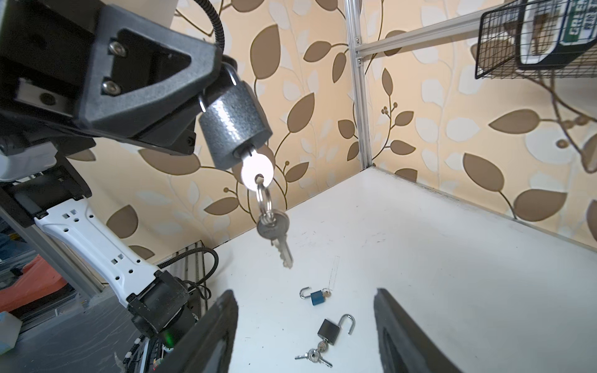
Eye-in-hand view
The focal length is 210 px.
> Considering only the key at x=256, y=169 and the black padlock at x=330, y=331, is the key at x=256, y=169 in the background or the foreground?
the foreground
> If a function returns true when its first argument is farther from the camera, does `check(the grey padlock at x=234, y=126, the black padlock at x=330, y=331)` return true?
no
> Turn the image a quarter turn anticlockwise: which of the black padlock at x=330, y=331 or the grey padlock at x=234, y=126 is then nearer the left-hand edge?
the grey padlock
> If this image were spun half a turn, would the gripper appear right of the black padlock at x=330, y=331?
yes
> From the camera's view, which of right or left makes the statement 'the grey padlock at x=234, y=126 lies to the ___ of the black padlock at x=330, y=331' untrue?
right
